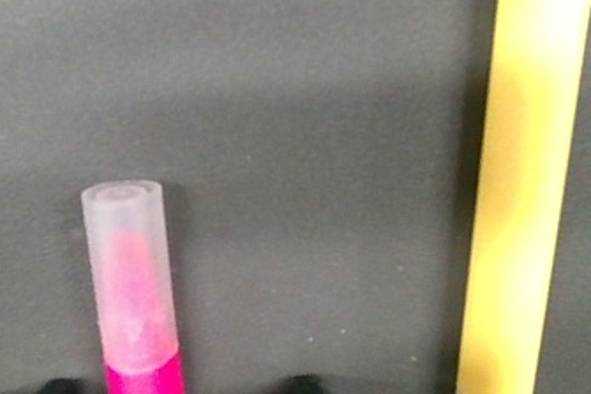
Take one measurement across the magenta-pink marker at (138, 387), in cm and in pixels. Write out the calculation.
Physical size ≈ 1.5 cm
Edges: (108, 391), (183, 382)
Apparent size = √((183 − 108)² + (391 − 382)²) = 76 px
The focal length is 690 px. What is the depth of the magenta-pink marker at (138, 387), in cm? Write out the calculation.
Depth = focal length × physical size / apparent size = 690 × 1.5 / 76 = 13.6 cm
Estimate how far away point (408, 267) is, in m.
0.142
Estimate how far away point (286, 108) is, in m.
0.133
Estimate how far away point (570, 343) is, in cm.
14.7
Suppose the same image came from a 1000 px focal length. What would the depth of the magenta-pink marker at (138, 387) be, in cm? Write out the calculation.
Depth = focal length × physical size / apparent size = 1000 × 1.5 / 76 = 19.7 cm
